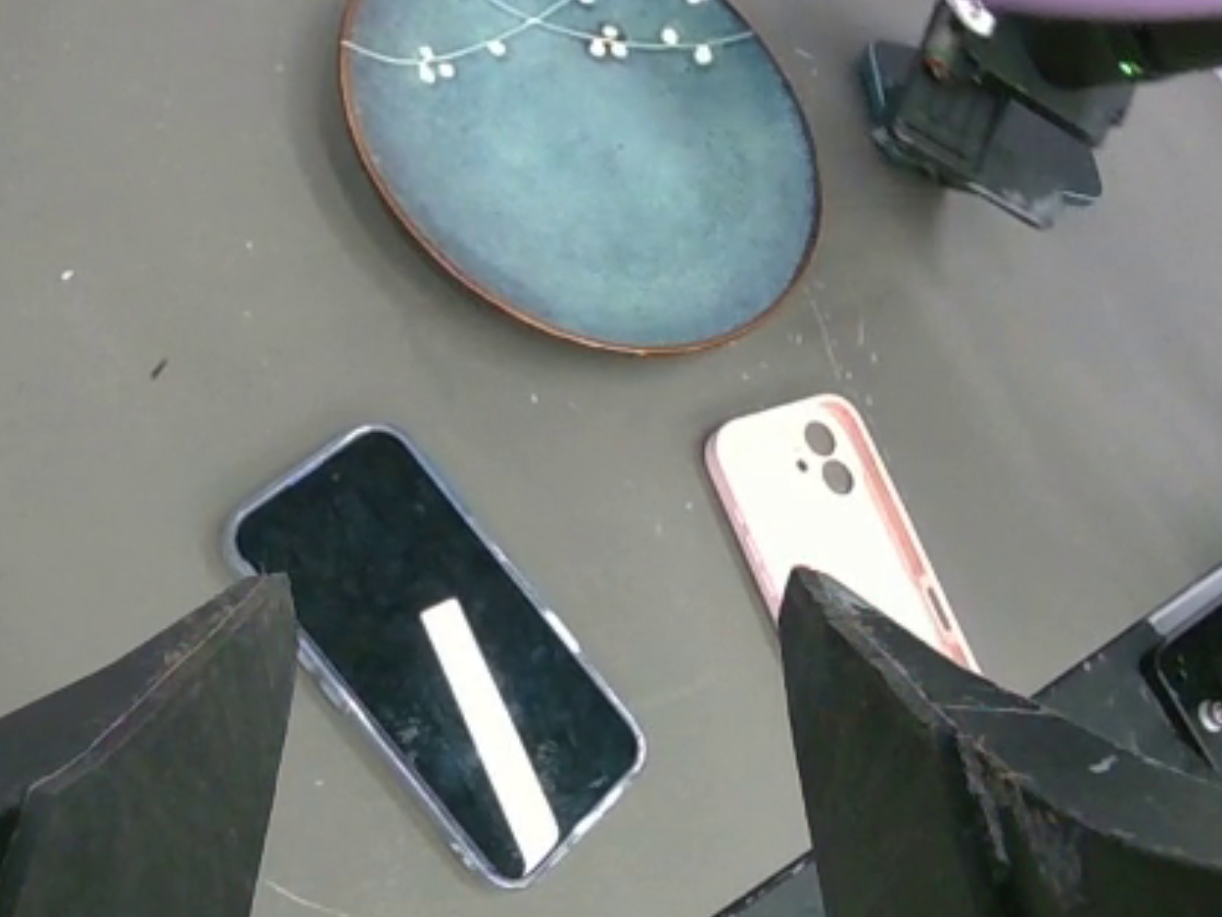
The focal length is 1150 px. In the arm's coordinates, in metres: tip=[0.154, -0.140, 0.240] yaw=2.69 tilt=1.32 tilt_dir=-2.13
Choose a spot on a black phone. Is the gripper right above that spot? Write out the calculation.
Black phone: pixel (430, 642)
Going straight down, the gripper lands at: (248, 809)
Error right in the image ≈ 0.052 m
Error up in the image ≈ 0.054 m
Image right, in the arm's axes = (cos(yaw), sin(yaw)) = (cos(2.69), sin(2.69)) = (-0.900, 0.436)
Image up, in the arm's axes = (-sin(yaw), cos(yaw)) = (-0.436, -0.900)
Move = error right × image right + error up × image up = 0.052 × (-0.900, 0.436) + 0.054 × (-0.436, -0.900) = (-0.070, -0.026) m
New position = tip + move = (0.154, -0.140) + (-0.070, -0.026) = (0.084, -0.166) m
Distance to move = √((-0.070)² + (-0.026)²) = 0.075 m
Lined up (within 0.02 m)? 0.075 ≥ 0.02, so no
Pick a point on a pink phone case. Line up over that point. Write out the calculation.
Pink phone case: pixel (800, 480)
Going straight down, the gripper lands at: (248, 809)
Error right in the image ≈ 0.207 m
Error up in the image ≈ 0.140 m
Image right, in the arm's axes = (cos(yaw), sin(yaw)) = (cos(2.69), sin(2.69)) = (-0.900, 0.436)
Image up, in the arm's axes = (-sin(yaw), cos(yaw)) = (-0.436, -0.900)
Move = error right × image right + error up × image up = 0.207 × (-0.900, 0.436) + 0.140 × (-0.436, -0.900) = (-0.247, -0.036) m
New position = tip + move = (0.154, -0.140) + (-0.247, -0.036) = (-0.093, -0.176) m
Distance to move = √((-0.247)² + (-0.036)²) = 0.250 m
Lined up before moving (within 0.02 m)? 0.250 ≥ 0.02, so no
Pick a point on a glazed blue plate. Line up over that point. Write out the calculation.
Glazed blue plate: pixel (574, 121)
Going straight down, the gripper lands at: (248, 809)
Error right in the image ≈ 0.102 m
Error up in the image ≈ 0.278 m
Image right, in the arm's axes = (cos(yaw), sin(yaw)) = (cos(2.69), sin(2.69)) = (-0.900, 0.436)
Image up, in the arm's axes = (-sin(yaw), cos(yaw)) = (-0.436, -0.900)
Move = error right × image right + error up × image up = 0.102 × (-0.900, 0.436) + 0.278 × (-0.436, -0.900) = (-0.213, -0.206) m
New position = tip + move = (0.154, -0.140) + (-0.213, -0.206) = (-0.059, -0.346) m
Distance to move = √((-0.213)² + (-0.206)²) = 0.296 m
Lined up before moving (within 0.02 m)? 0.296 ≥ 0.02, so no
